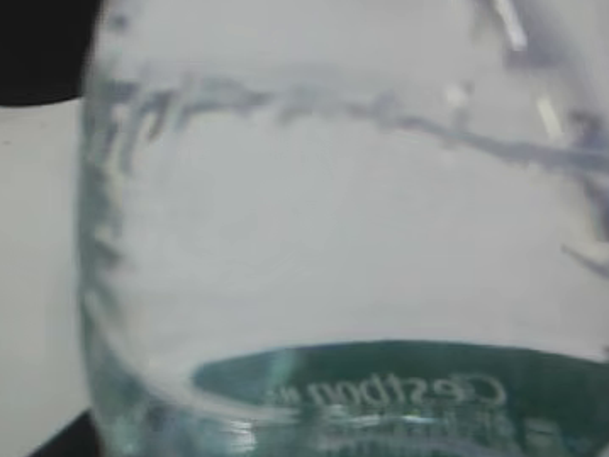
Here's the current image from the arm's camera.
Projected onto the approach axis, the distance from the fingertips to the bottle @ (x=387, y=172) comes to 0.14 m.
